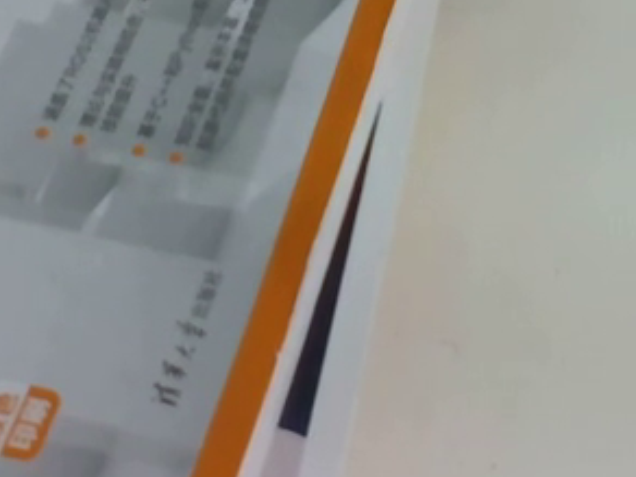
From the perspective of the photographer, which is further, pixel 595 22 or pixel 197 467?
pixel 595 22

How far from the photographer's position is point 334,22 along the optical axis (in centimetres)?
29.5

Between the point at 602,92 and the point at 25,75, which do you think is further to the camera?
the point at 602,92

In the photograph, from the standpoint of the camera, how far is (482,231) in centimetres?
33.3

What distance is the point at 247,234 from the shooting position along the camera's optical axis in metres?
0.267

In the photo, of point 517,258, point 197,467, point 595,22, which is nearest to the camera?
point 197,467

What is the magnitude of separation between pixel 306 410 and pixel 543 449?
0.225ft

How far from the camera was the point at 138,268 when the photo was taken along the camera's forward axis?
26.3cm

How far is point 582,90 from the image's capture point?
35.4cm

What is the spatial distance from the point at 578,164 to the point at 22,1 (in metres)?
0.146

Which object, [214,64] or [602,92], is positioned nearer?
[214,64]

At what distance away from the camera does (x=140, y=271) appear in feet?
0.863

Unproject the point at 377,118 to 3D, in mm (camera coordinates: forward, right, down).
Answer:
(299, 14, -27)

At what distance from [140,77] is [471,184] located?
9.7 centimetres

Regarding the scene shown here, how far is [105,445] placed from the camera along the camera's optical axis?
24.3 cm

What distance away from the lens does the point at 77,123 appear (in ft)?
0.932

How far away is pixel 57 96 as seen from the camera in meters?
0.288

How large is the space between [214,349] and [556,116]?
0.140m

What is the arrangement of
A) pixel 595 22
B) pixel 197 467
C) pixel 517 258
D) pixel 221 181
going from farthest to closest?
pixel 595 22, pixel 517 258, pixel 221 181, pixel 197 467

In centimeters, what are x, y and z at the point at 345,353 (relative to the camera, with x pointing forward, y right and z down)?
(26.8, 0.6, 2.3)

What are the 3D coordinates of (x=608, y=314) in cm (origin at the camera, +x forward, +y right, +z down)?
(31.8, 7.0, 1.8)

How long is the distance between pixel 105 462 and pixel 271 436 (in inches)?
1.28

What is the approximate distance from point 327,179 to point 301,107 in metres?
0.020
